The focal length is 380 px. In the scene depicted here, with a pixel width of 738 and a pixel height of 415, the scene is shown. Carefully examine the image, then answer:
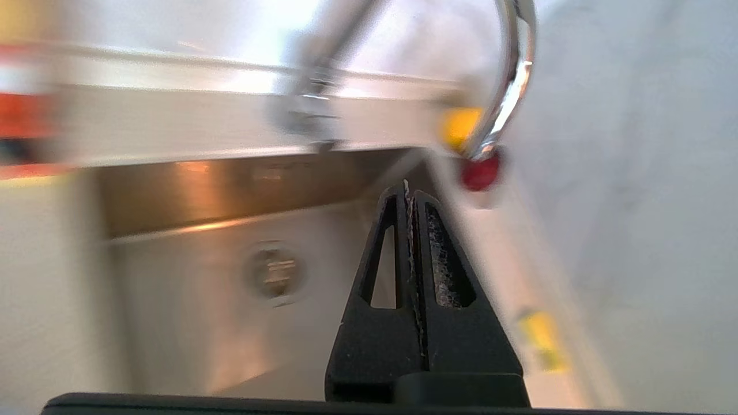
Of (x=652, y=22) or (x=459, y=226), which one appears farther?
(x=459, y=226)

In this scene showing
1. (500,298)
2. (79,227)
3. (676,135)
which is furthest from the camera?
(500,298)

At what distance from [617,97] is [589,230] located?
0.643ft

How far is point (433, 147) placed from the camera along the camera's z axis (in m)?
0.673

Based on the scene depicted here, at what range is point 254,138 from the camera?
0.483m

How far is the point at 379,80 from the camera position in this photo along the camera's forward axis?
584 mm

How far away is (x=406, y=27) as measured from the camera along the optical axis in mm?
486

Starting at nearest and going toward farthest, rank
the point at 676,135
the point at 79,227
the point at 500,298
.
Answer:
the point at 79,227, the point at 676,135, the point at 500,298

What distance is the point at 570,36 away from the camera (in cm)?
55.1

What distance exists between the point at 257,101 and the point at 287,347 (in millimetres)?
384

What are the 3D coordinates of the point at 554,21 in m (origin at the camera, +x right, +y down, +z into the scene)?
(0.279, -0.288, 0.565)

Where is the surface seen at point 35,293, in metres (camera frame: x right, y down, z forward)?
(-0.271, 0.066, 0.300)

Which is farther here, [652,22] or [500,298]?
[500,298]

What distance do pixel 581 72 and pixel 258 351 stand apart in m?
0.641

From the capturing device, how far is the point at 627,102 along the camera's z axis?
50.9cm

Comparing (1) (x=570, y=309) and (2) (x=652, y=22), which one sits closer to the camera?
(2) (x=652, y=22)

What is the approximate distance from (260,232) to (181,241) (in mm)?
128

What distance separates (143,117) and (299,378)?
43.8 cm

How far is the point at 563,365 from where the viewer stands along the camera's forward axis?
616 millimetres

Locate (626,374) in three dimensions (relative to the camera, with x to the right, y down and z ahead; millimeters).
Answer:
(388, 248, 564)

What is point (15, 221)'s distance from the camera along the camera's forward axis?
0.313 meters

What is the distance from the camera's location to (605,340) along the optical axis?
58.0 cm

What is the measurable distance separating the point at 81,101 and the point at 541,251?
2.192ft
